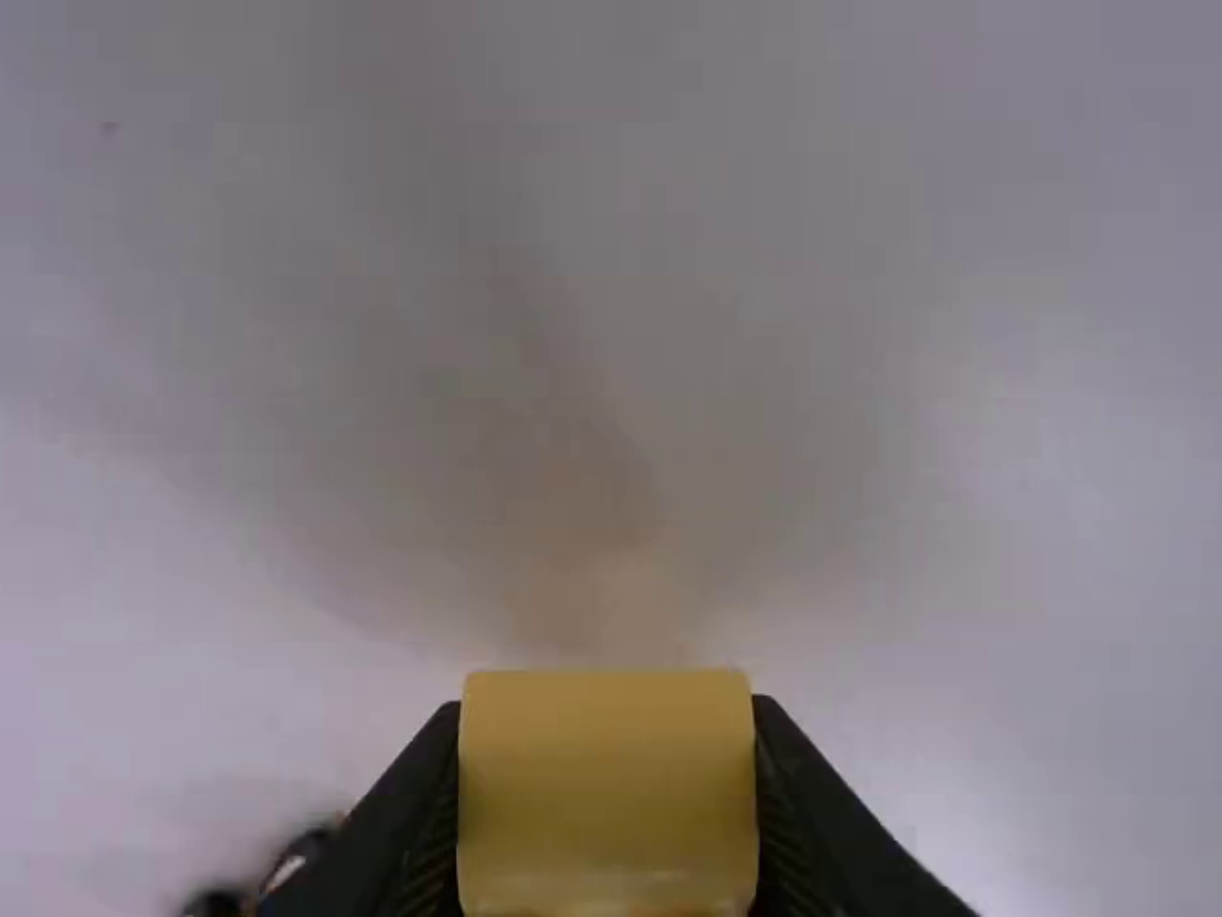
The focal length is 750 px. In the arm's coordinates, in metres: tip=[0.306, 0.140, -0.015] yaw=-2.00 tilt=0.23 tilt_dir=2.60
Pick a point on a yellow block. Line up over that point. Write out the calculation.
Yellow block: at (566, 820)
Where the gripper would land: (622, 599)
Gap right in the picture ≈ -0.004 m
Gap up in the picture ≈ 0.023 m, ignoring height (the point only appears below the landing spot because of the viewpoint)
Picture right, in the arm's axes = (cos(yaw), sin(yaw)) = (cos(-2.00), sin(-2.00)) = (-0.416, -0.909)
Picture up, in the arm's axes = (-sin(yaw), cos(yaw)) = (0.909, -0.416)
Move = gap right × picture right + gap up × picture up = -0.004 × (-0.416, -0.909) + 0.023 × (0.909, -0.416) = (0.023, -0.006) m
Target = tip + move = (0.306, 0.140) + (0.023, -0.006) = (0.329, 0.134) m
Distance to move = √(0.023² + (-0.006)²) = 0.024 m
Lined up before moving (within 0.02 m)? 0.024 ≥ 0.02, so no
